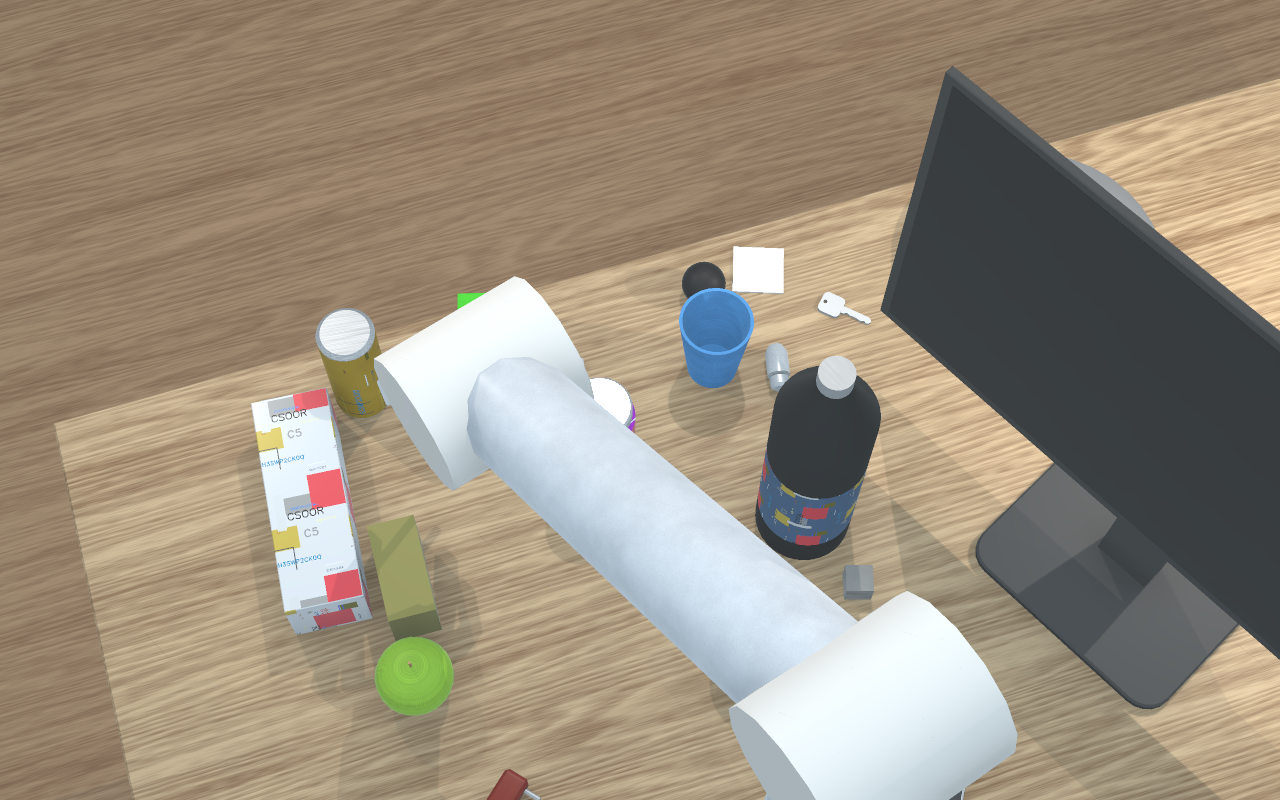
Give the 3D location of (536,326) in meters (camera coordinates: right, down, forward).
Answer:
(-0.071, -0.050, 1.262)

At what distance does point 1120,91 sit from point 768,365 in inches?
46.11

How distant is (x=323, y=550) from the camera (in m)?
1.639

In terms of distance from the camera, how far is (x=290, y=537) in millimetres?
1644

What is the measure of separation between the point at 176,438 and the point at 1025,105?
1.446 meters

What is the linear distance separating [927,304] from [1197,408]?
0.293 m

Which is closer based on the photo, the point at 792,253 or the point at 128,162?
the point at 792,253

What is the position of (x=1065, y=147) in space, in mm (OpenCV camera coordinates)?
(435, -258, 1895)

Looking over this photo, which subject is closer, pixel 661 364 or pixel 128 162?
pixel 661 364

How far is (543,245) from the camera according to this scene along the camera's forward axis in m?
2.589

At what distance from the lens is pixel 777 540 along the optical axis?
168.6 centimetres

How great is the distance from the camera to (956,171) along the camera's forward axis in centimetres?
143.3

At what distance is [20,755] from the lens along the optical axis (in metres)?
2.286

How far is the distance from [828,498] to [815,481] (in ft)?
0.134

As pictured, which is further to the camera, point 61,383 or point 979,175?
point 61,383

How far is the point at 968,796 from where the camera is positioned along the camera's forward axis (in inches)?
63.75

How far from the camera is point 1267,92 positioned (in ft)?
6.315
